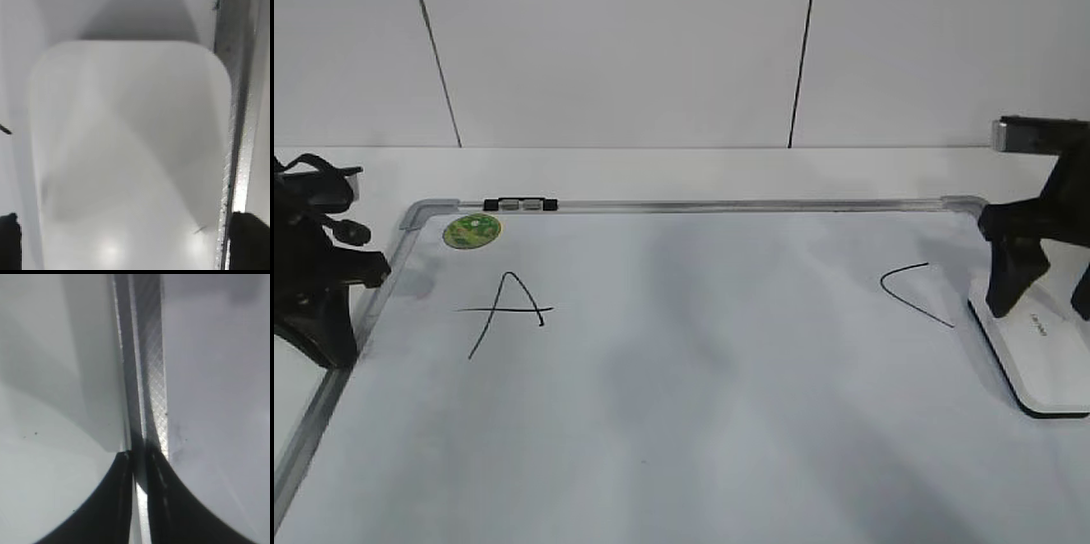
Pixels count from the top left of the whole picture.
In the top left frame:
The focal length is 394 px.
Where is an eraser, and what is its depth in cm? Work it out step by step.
Position in the image: (130, 196)
Edges: (39, 198), (220, 202)
Span in pixels = sqrt((220 - 39)**2 + (202 - 198)**2) = 181 px
Actual span ~ 6.4 cm
Distance = focal length * actual span / span in pixels = 394 * 6.4 / 181 = 13.9 cm
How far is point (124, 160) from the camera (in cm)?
13.3
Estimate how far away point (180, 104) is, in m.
0.12
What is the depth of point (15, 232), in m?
0.11
